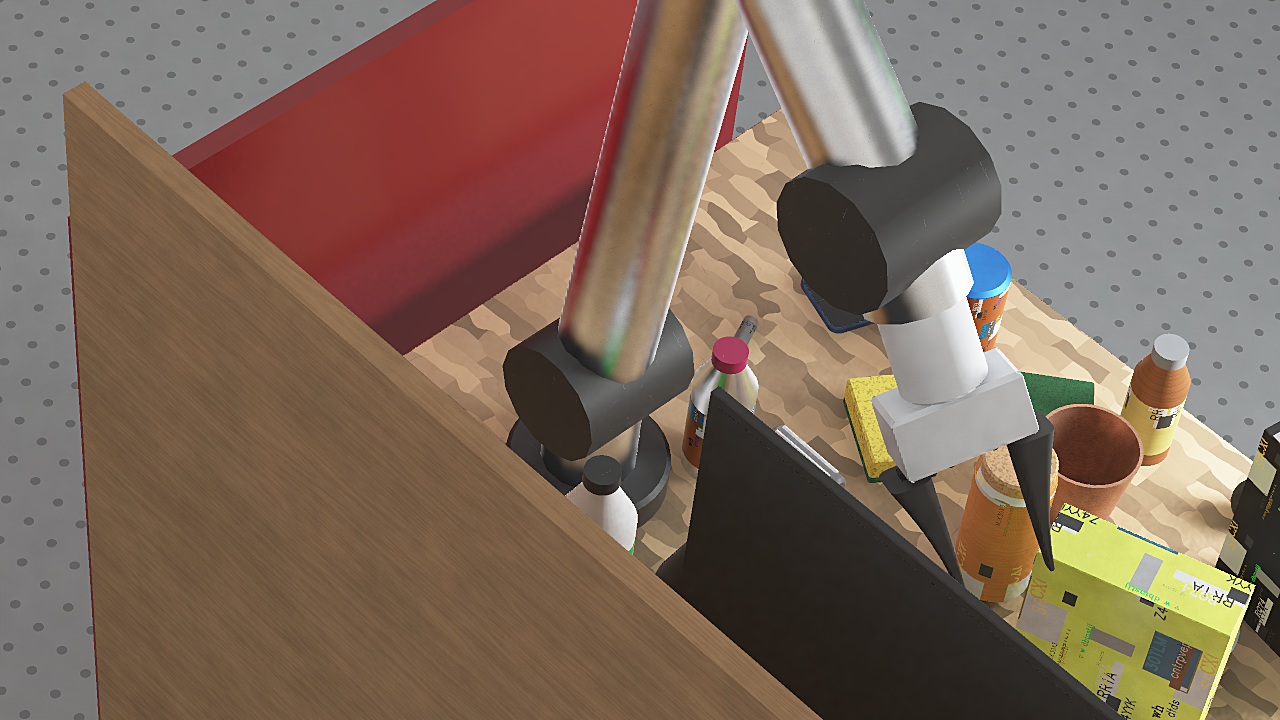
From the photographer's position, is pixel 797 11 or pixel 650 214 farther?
pixel 650 214

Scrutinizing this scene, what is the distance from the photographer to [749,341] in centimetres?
293.3

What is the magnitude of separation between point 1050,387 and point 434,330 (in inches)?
22.42

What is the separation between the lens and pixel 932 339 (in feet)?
7.579

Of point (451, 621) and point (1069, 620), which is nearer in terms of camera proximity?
point (451, 621)

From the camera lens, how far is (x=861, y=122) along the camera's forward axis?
2247 mm

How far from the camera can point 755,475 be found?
2243mm

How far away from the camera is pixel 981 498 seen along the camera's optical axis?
2.687m

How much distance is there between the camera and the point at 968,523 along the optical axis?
2.723 metres

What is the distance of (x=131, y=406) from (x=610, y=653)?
1.769ft

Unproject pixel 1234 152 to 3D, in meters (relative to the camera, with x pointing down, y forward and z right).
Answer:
(-0.272, 4.368, 0.780)

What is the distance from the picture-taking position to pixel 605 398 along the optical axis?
8.720 feet

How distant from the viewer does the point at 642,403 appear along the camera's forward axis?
2.689 metres

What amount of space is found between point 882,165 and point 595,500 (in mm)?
458

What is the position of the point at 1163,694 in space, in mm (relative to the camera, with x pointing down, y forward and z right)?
(261, 2595, 408)

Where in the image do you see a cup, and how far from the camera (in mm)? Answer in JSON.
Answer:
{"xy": [1093, 458], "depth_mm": 2846}

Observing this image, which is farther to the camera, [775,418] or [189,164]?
[775,418]

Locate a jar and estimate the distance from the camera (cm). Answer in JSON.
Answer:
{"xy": [998, 530], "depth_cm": 269.7}

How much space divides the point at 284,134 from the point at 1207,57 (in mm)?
2103
